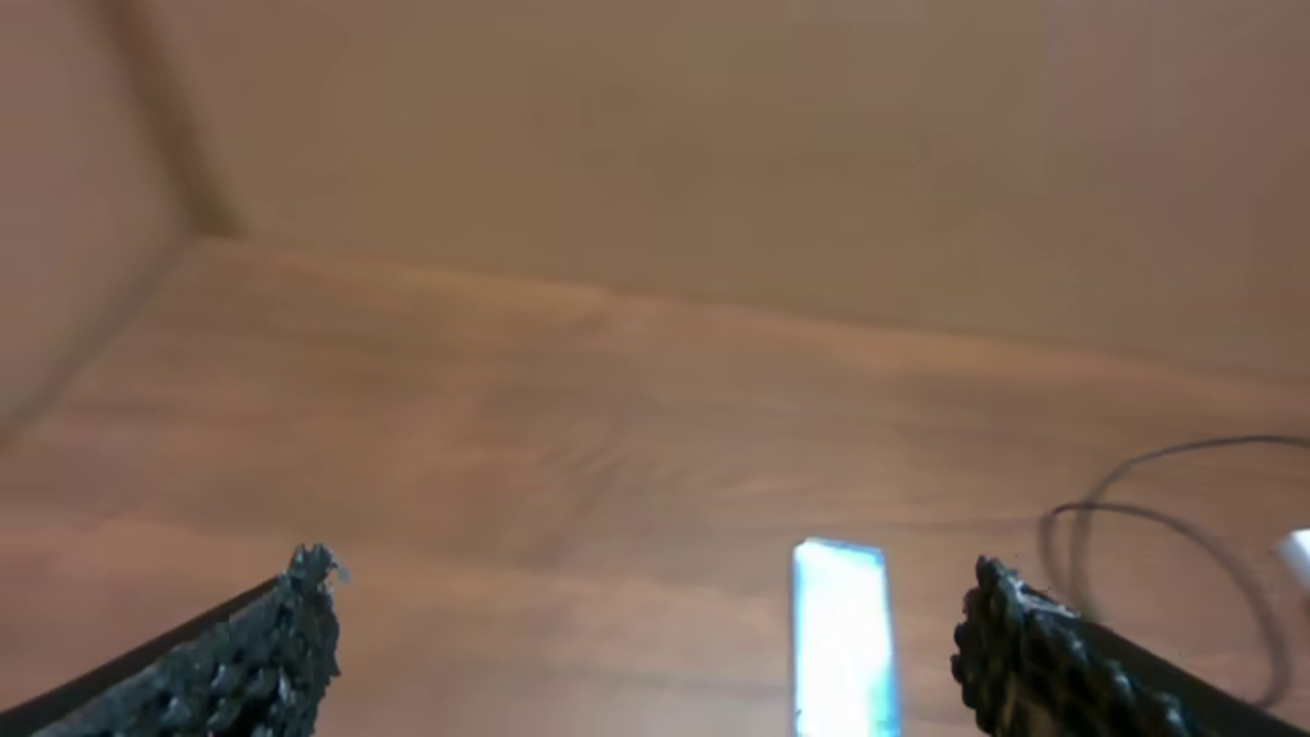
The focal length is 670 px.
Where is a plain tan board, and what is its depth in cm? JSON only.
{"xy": [93, 222], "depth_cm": 66.2}
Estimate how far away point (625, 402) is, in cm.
69.3
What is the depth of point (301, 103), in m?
0.678
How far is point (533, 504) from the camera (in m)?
0.599
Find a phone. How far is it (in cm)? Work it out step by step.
Position in the image: (844, 658)
Endpoints: (793, 637), (891, 637)
Span in pixels = 891 - 793 = 98 px
Physical span ≈ 8.3 cm
Depth = focal length × physical span / span in pixels = 670 × 8.3 / 98 = 56.7 cm
